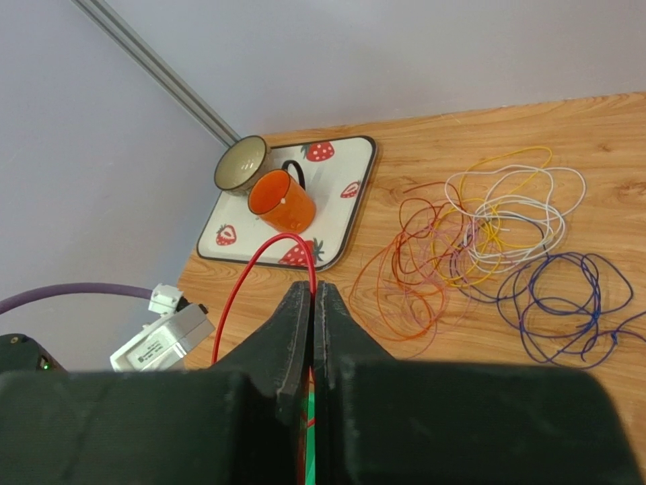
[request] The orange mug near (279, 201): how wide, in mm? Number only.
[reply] 90
